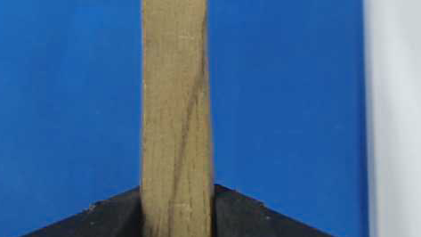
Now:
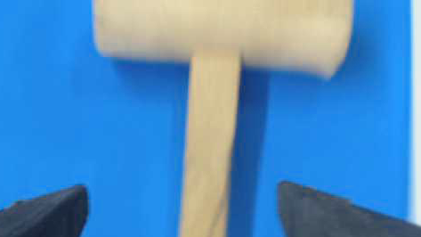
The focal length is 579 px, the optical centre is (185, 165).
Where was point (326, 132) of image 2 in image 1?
[292, 140]
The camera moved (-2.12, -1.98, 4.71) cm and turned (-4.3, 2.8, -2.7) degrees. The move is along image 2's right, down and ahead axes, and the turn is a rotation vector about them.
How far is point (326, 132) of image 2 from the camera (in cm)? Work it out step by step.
In image 1: (292, 140)
Lens distortion: small
Without the rotation = (292, 140) rotated by (4.3, -2.8, 2.7) degrees = (266, 101)
Shift in x = 266 - 326 = -60 px
Pixels from centre = 266 - 185 = 81 px
Depth = (focal length × move right - pixels from centre × move ahead) / shift = (579 × (-2.12) - 81 × 4.71) / (-60) = (-1227.48 - 381.51) / (-60) = -1608.99 / (-60) = 26.8 cm
